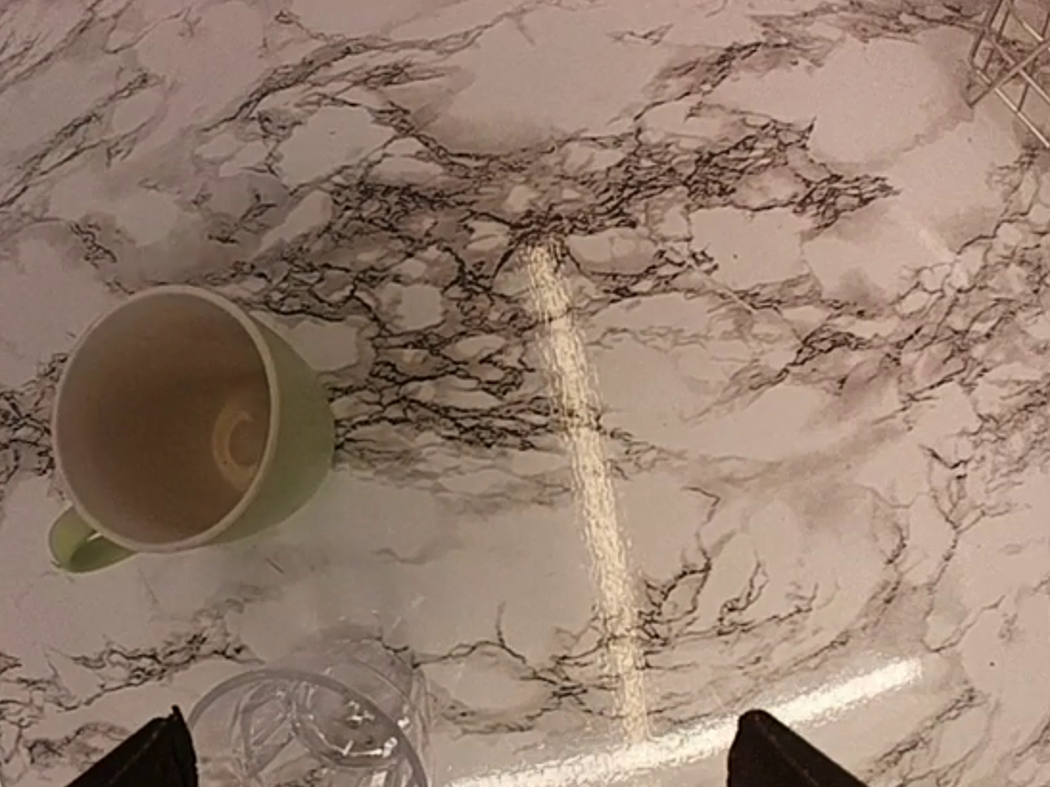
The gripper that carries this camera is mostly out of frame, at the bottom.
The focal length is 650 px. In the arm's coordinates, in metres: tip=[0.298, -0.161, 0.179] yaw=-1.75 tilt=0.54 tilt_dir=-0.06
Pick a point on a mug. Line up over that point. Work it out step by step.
Mug: pixel (192, 421)
Where the gripper would land: (490, 595)
Offset right in the picture ≈ -0.125 m
Offset up in the picture ≈ 0.074 m
Picture right, in the arm's axes = (cos(yaw), sin(yaw)) = (cos(-1.75), sin(-1.75)) = (-0.178, -0.984)
Picture up, in the arm's axes = (-sin(yaw), cos(yaw)) = (0.984, -0.178)
Move = offset right * picture right + offset up * picture up = -0.125 * (-0.178, -0.984) + 0.074 * (0.984, -0.178) = (0.095, 0.110) m
Goal = tip + move = (0.298, -0.161) + (0.095, 0.110) = (0.393, -0.051) m
Length of the move = sqrt(0.095^2 + 0.110^2) = 0.145 m
Lined up before moving (within 0.02 m)? 0.145 >= 0.02, so no
